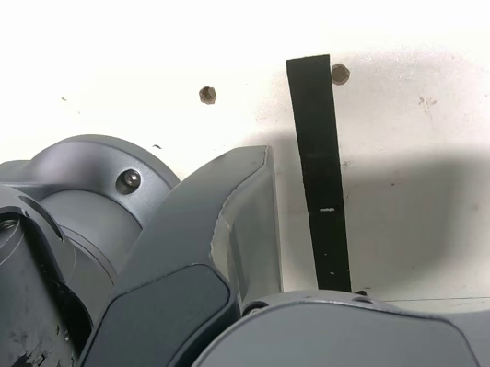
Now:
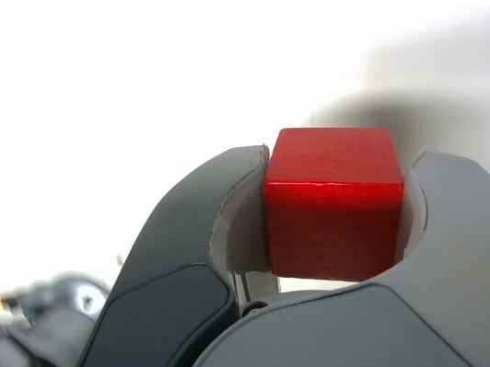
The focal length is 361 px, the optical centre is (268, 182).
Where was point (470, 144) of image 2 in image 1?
out of view
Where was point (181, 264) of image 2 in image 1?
on the gripper
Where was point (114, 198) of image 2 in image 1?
out of view
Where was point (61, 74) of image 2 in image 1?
out of view
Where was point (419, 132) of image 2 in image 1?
out of view
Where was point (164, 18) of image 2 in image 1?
out of view
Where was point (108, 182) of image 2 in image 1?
out of view
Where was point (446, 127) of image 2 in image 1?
out of view
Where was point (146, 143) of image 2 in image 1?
out of view
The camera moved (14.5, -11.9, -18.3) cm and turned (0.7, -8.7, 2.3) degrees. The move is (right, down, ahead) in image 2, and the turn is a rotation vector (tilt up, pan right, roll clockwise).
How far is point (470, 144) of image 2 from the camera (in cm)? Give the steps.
In image 1: out of view, so can't triangulate
Depth by eye ≈ 23.5 cm
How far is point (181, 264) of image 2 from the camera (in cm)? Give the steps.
In image 1: it moves with the camera, so can't triangulate
Depth by eye ≈ 7.6 cm
